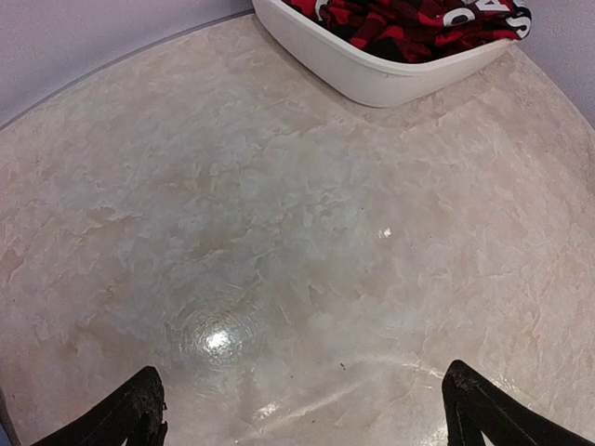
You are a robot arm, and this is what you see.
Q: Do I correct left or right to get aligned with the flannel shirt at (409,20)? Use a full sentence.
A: The side of the gripper that the flannel shirt at (409,20) is on is the right.
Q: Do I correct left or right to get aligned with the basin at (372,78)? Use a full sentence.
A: The side of the gripper that the basin at (372,78) is on is the right.
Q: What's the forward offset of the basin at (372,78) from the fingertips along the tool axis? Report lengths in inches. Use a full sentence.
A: Along where the gripper points, the separation between its tips and the basin at (372,78) is 8.9 in.
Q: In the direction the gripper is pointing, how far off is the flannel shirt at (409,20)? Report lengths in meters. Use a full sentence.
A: The flannel shirt at (409,20) lies ahead of the gripper tips, along the gripper axis, by 0.300 m.
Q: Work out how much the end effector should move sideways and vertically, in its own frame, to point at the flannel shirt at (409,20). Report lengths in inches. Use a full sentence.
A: To center the flannel shirt at (409,20) on the tool axis, the gripper moves 4.8 in to the right and 6.1 in up.
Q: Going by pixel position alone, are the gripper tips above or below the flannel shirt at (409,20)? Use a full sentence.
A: In the 2D image, the gripper tips are below the flannel shirt at (409,20).
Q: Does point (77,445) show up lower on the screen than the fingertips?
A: Yes.
